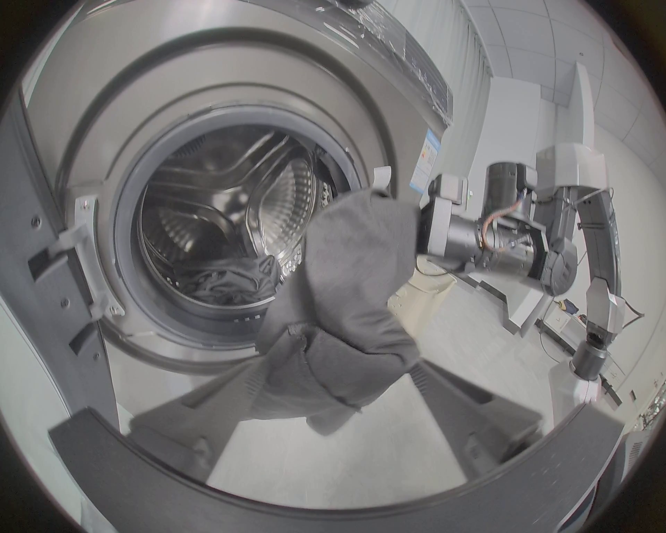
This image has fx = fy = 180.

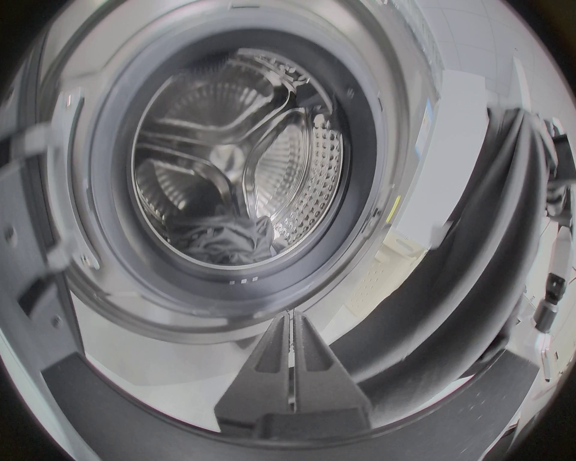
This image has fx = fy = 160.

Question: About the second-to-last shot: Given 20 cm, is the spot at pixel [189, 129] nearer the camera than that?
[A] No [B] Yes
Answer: [B] Yes

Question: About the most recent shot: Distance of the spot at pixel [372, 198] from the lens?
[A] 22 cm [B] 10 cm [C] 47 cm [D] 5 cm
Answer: [A] 22 cm

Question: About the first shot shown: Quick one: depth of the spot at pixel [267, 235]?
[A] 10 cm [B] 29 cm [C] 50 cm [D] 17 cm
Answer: [C] 50 cm

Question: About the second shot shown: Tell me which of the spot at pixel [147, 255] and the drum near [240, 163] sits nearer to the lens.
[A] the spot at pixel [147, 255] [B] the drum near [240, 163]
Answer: [A] the spot at pixel [147, 255]

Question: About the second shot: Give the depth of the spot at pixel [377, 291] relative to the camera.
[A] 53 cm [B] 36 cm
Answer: [A] 53 cm

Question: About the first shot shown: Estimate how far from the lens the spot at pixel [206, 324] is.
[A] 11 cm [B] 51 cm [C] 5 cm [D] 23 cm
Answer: [D] 23 cm

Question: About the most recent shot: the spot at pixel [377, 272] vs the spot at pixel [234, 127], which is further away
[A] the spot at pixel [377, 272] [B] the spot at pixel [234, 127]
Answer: [A] the spot at pixel [377, 272]

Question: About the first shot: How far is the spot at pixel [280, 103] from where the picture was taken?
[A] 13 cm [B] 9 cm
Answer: [A] 13 cm

